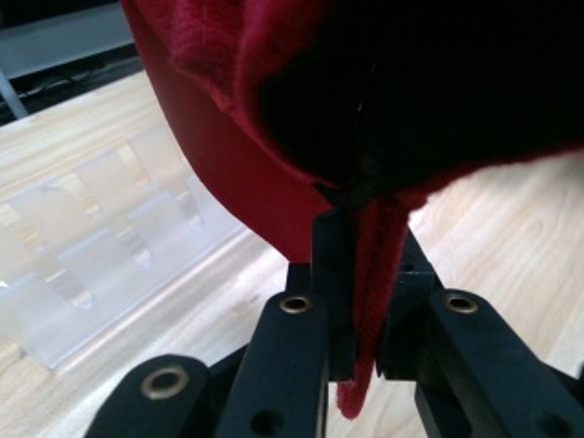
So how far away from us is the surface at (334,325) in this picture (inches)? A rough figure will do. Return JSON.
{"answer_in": 3}
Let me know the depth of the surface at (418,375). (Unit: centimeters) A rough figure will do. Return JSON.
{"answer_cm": 8}
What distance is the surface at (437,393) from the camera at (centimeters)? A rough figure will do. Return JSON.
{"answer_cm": 8}
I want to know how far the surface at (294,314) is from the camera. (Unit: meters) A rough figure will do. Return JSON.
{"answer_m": 0.07}
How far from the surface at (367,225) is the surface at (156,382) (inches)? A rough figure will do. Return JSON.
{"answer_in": 2}
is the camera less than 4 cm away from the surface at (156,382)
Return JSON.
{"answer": false}
